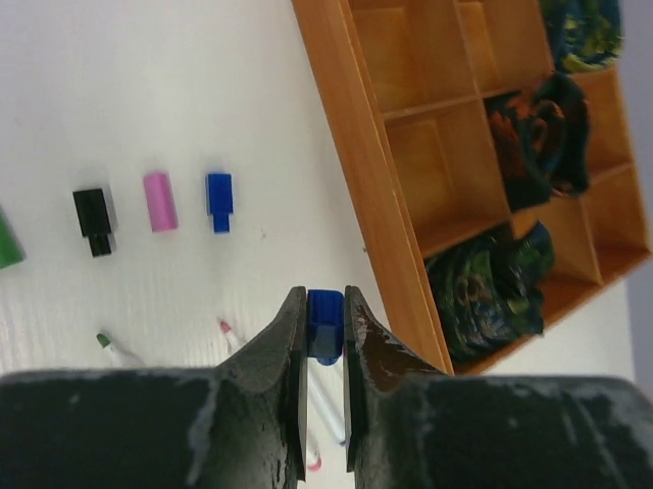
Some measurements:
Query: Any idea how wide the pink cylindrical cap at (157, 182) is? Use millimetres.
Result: 13 mm
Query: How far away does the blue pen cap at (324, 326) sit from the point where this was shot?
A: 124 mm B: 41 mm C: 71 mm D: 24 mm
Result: A
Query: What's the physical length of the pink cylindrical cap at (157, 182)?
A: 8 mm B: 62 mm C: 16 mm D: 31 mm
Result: D
